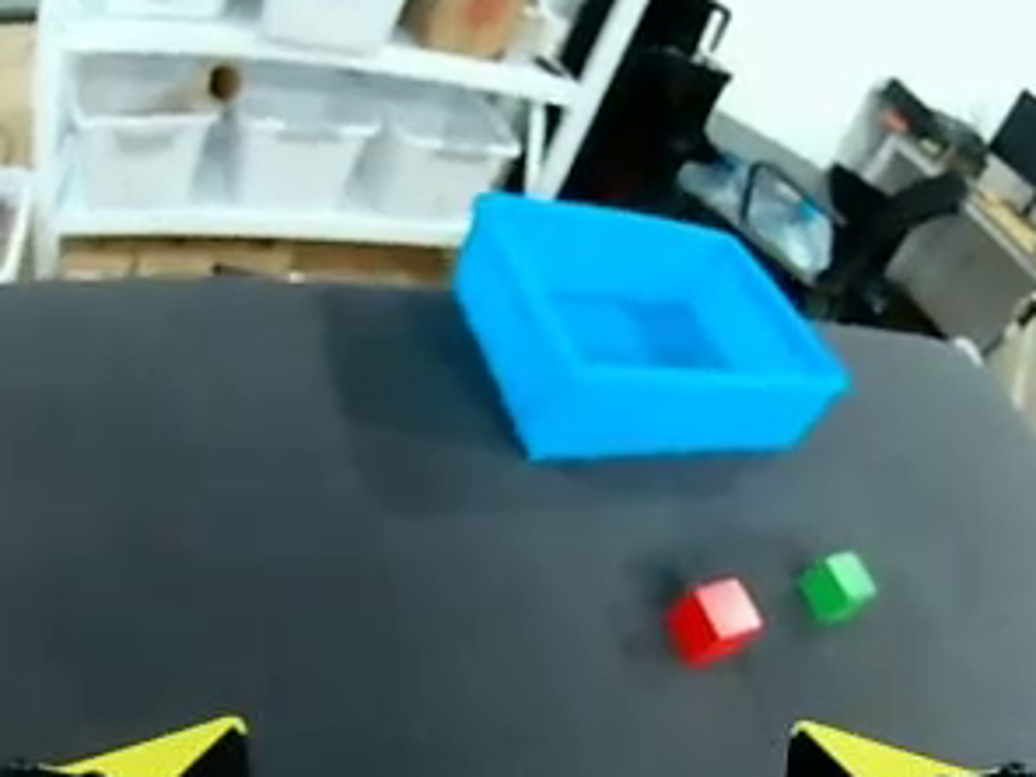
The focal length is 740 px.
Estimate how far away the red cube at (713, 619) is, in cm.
36.1
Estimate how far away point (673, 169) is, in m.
1.902
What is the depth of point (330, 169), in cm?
141.7
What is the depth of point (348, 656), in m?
0.285
